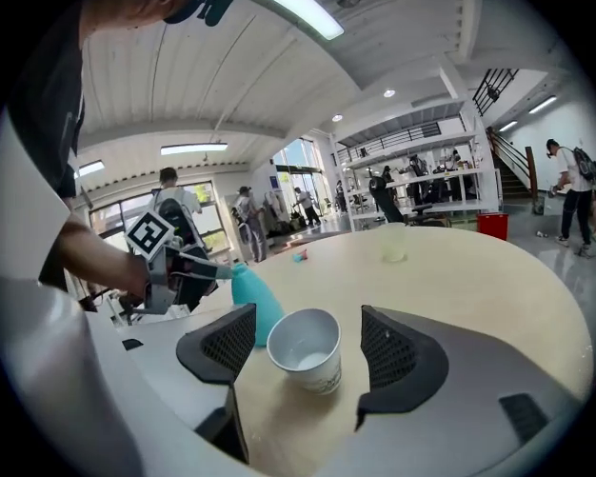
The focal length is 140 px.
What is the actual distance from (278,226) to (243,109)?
346.1 centimetres

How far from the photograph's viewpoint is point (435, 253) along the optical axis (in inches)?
12.18

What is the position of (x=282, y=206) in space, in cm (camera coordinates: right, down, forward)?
(-56.8, -116.9, 509.3)

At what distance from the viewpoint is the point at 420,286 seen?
0.228 m

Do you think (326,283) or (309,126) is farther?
(309,126)

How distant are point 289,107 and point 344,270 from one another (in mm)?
3027

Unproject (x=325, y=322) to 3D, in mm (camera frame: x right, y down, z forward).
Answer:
(28, 88, 136)

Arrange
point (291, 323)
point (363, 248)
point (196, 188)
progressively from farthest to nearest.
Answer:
point (196, 188) → point (363, 248) → point (291, 323)

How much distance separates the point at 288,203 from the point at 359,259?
17.526ft

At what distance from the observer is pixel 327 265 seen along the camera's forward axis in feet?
1.548

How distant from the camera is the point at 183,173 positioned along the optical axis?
3.027 metres

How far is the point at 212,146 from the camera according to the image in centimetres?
213.1

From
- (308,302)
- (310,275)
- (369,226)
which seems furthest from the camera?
(369,226)

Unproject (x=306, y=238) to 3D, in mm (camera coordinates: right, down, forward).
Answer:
(210, 0, 3684)

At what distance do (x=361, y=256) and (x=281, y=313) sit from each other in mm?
347

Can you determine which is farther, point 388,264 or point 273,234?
point 273,234

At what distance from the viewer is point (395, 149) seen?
54.70 inches

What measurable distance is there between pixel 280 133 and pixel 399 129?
2430mm

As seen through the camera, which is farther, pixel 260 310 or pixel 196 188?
pixel 196 188

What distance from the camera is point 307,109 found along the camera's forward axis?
2.222 m

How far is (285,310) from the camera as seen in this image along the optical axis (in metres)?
0.296

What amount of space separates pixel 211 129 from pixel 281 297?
9.429 feet

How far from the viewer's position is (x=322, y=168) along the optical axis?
271.55 inches
